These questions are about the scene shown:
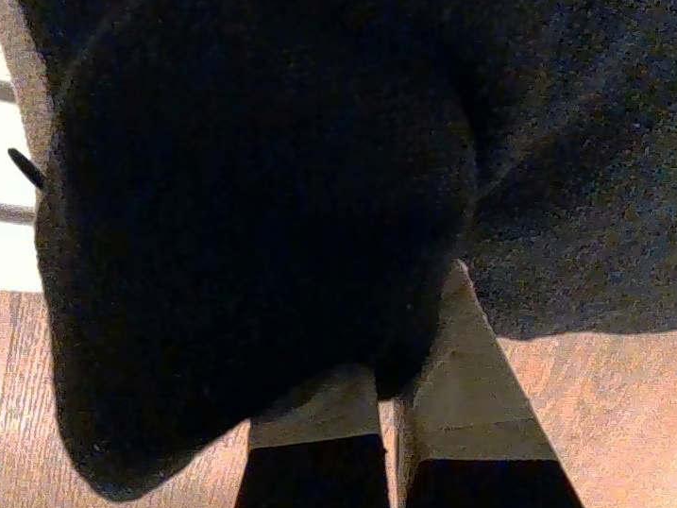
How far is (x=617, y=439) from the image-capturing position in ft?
2.220

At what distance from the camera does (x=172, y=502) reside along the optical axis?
412mm

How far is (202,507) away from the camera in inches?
16.92

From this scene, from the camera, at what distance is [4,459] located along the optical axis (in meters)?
0.330

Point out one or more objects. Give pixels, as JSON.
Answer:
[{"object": "black garment", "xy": [271, 220]}]

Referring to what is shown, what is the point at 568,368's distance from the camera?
58.1 centimetres

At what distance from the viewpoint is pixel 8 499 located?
1.120ft

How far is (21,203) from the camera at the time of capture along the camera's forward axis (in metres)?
0.221
